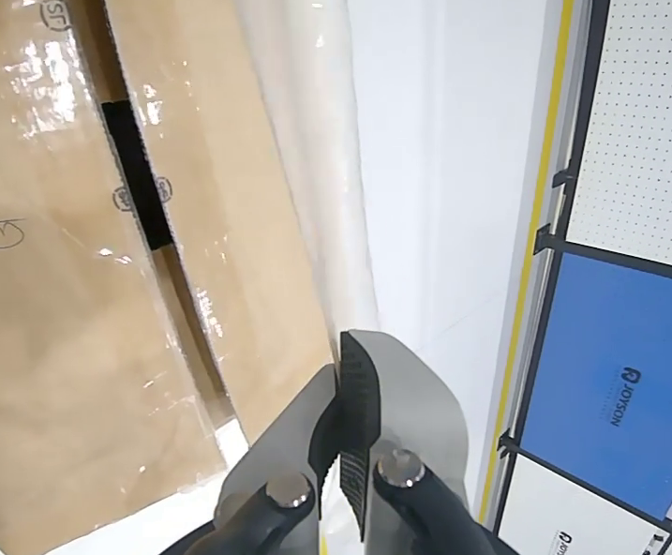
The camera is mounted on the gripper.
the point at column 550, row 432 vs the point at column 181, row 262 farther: point at column 550, row 432
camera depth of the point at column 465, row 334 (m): 2.07
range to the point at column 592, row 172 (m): 2.09
